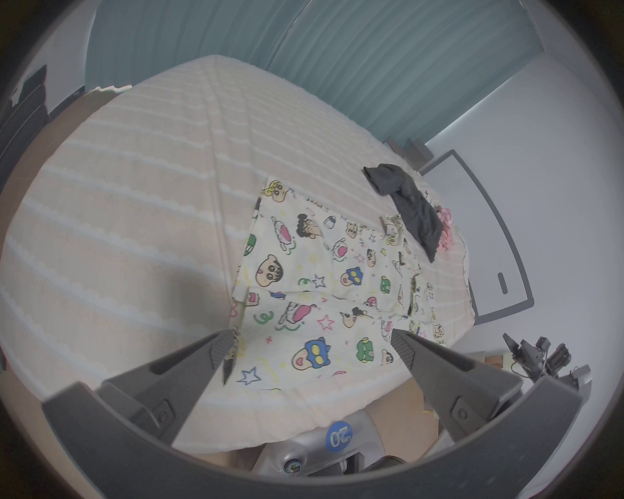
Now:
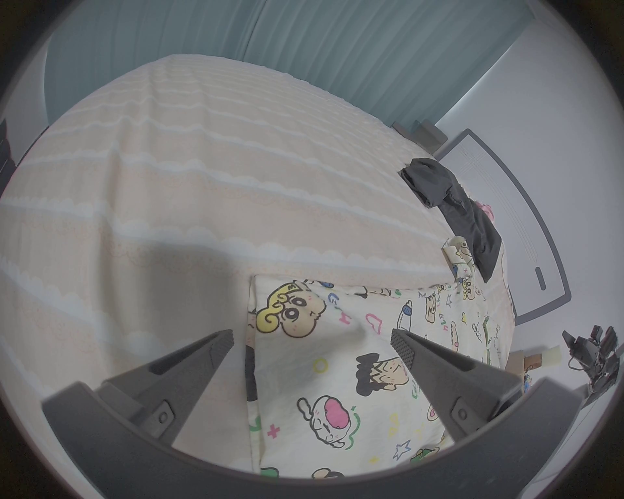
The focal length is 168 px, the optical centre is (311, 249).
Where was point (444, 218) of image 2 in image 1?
[394, 205]
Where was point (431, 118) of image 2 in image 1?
[422, 137]
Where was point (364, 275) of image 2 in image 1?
[311, 198]
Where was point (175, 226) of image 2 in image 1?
[239, 160]
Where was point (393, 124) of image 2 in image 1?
[387, 139]
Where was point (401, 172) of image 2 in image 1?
[362, 169]
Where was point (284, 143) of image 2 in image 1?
[286, 140]
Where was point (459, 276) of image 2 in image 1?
[388, 232]
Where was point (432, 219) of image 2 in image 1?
[379, 201]
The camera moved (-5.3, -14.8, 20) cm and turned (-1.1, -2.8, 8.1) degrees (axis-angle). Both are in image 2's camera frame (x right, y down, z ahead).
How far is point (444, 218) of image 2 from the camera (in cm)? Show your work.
Match in image 1: (394, 205)
Lens distortion: too large to triangulate
Depth ≈ 42.3 cm
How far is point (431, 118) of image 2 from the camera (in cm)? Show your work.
Match in image 1: (422, 137)
Lens distortion: too large to triangulate
Depth ≈ 115.3 cm
